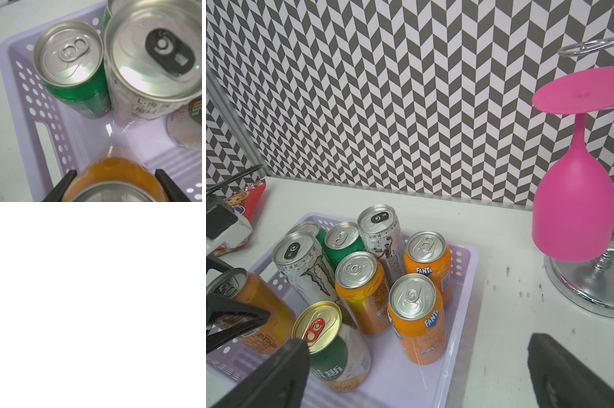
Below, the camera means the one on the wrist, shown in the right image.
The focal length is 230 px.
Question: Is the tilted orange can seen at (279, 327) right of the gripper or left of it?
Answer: Left

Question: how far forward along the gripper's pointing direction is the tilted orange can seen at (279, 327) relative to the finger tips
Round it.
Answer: 14 cm

